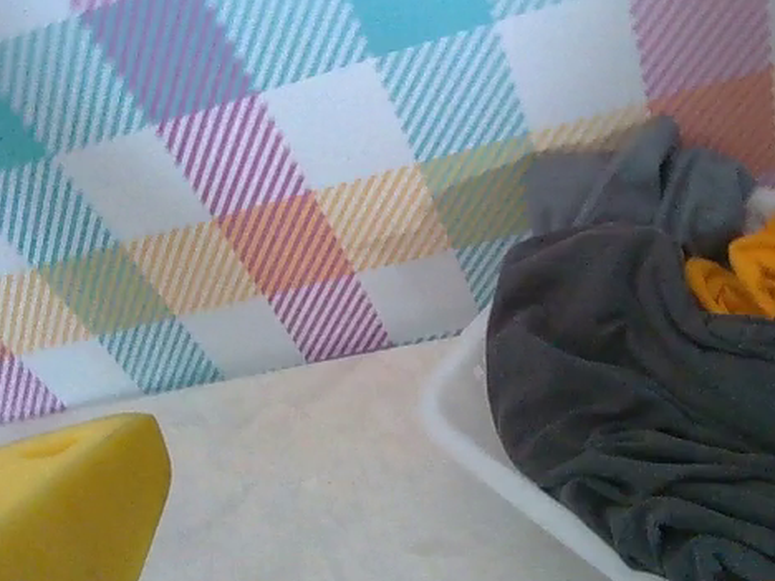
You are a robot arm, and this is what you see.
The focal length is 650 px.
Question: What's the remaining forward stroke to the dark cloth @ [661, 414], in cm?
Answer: 17.4 cm.

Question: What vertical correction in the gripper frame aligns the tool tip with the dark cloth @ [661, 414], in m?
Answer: Down by 0.166 m.

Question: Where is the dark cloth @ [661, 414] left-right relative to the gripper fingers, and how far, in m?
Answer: Right by 0.088 m.

